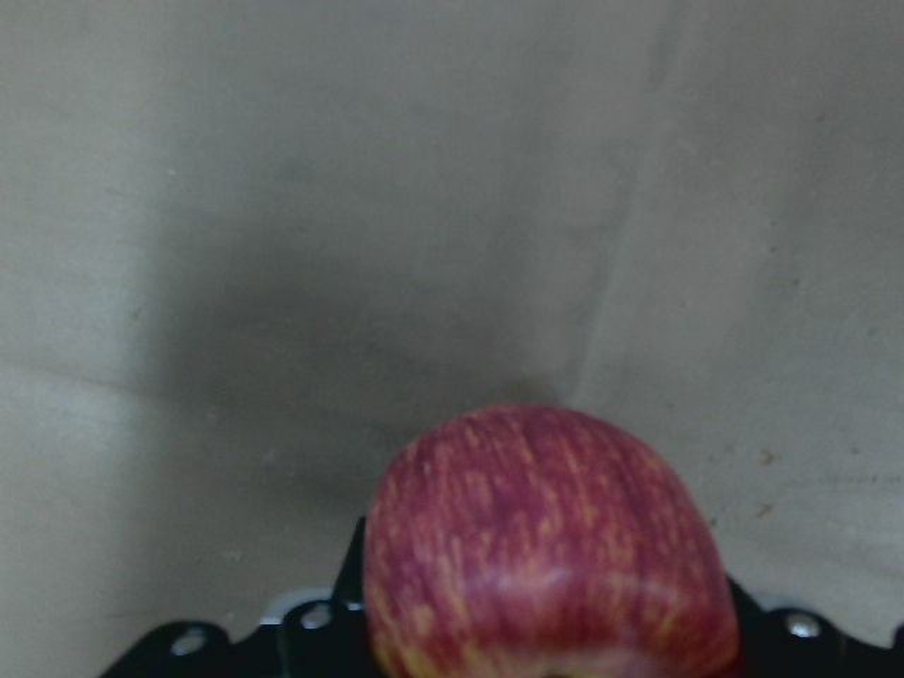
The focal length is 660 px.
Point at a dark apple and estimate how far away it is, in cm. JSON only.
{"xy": [538, 547], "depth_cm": 10.8}
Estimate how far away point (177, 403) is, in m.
0.168
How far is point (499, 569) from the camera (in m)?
0.107
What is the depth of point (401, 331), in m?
0.162
